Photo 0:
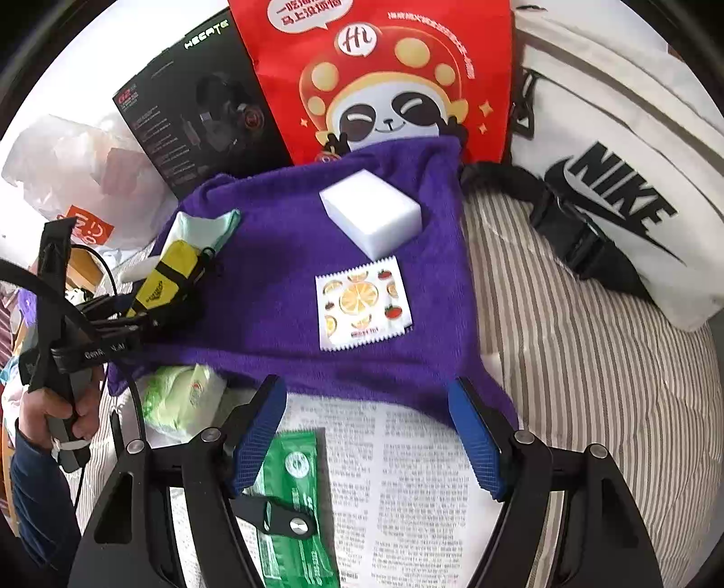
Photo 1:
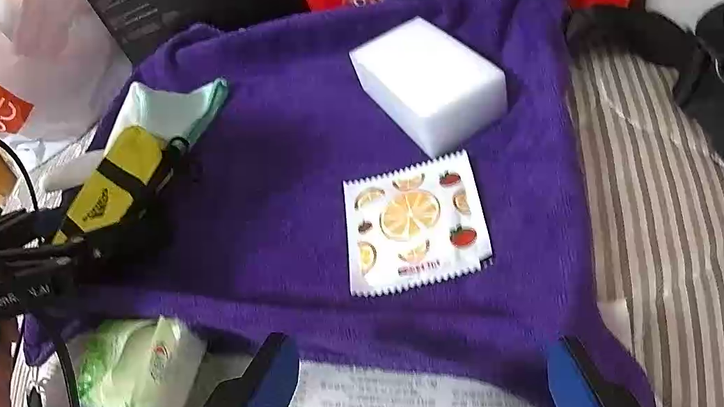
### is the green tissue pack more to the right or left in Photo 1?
left

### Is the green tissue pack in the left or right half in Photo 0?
left

